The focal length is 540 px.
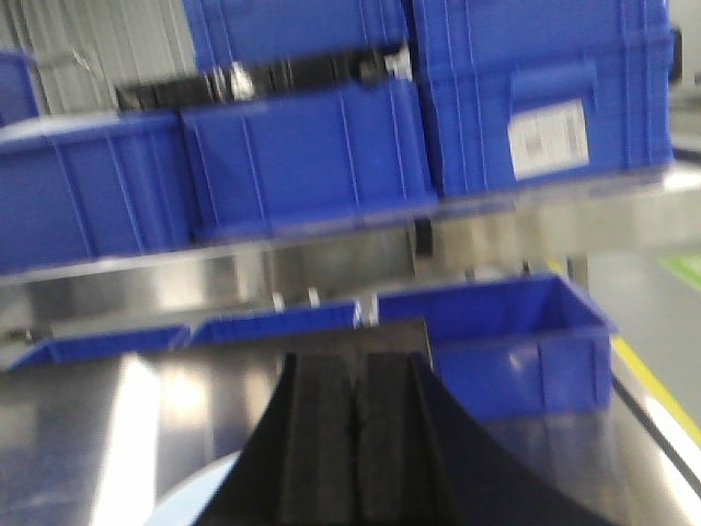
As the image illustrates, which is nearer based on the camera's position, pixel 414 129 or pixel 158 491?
pixel 158 491

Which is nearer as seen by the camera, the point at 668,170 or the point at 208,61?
the point at 668,170

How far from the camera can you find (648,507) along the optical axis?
0.857 meters

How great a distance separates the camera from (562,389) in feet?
3.789

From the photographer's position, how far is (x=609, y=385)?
3.772 ft

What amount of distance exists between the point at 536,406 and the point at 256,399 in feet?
2.806

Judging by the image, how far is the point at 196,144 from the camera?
0.712m

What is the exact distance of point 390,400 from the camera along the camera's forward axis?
10.3cm

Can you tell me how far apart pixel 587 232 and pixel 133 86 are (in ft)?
2.037

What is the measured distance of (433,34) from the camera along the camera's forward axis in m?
0.664

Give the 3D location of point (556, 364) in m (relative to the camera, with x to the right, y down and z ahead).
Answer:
(0.430, 0.244, 1.138)

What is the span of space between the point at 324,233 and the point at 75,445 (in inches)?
12.79

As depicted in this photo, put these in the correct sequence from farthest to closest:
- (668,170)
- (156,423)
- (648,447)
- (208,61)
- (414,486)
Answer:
(648,447) > (208,61) > (668,170) > (156,423) > (414,486)

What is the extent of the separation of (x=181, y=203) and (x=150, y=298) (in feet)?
0.437

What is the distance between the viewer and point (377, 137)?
0.687 meters

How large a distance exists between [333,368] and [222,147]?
2.052 feet

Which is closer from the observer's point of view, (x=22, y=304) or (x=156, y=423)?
(x=156, y=423)

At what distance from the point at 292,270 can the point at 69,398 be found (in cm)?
26.6

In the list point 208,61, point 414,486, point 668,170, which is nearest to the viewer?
point 414,486

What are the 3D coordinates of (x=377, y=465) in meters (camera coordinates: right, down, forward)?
(0.004, 0.034, 0.086)

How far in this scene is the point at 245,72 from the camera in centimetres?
73.9

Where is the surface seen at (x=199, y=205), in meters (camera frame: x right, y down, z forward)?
(-0.199, -0.055, 0.728)

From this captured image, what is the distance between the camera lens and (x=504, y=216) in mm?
592
